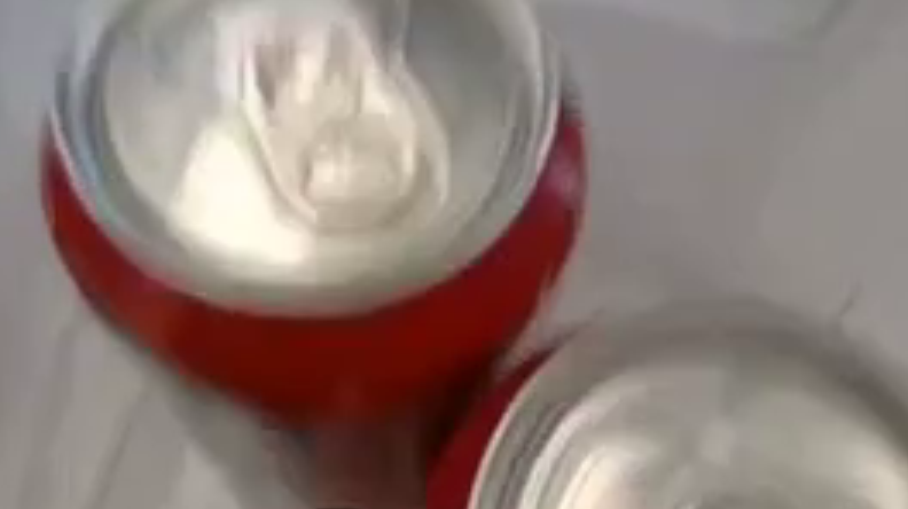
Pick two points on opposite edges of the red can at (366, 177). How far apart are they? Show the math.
Real size ≈ 5.8 cm
Endpoints: (80, 21), (551, 278)
Size in the image = sqrt((551 - 80)^2 + (278 - 21)^2) = 537 px
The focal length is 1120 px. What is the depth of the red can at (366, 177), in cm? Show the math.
Distance from the camera = focal length * real size / size in the image = 1120 * 5.8 / 537 = 12.1 cm
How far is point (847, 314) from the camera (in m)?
0.26
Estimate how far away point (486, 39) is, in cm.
12.7
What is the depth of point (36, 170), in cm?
24.3
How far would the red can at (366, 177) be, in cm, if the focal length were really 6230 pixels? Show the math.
Distance from the camera = focal length * real size / size in the image = 6230 * 5.8 / 537 = 67.3 cm
